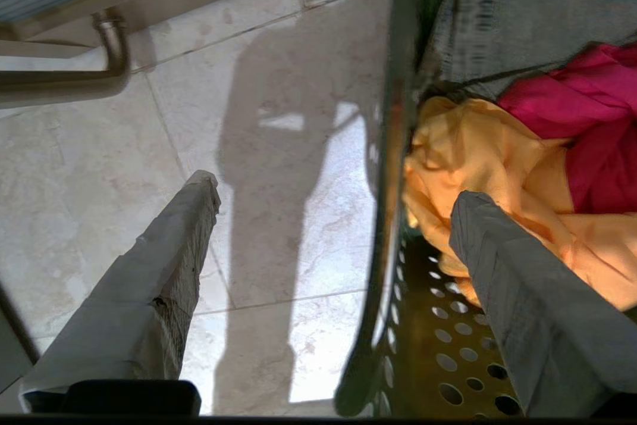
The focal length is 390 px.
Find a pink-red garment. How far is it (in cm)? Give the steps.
Location: (603, 102)
Edge pixels: (589, 50), (592, 212)
Span in pixels = √((592 - 589)² + (212 - 50)²) = 162 px
True span ≈ 12.8 cm
Depth = focal length · true span / span in pixels = 390 · 12.8 / 162 = 30.8 cm
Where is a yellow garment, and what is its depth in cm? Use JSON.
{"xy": [479, 153], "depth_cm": 31.3}
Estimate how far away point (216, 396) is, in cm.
68.9
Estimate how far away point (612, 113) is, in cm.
28.5
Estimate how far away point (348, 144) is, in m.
0.51
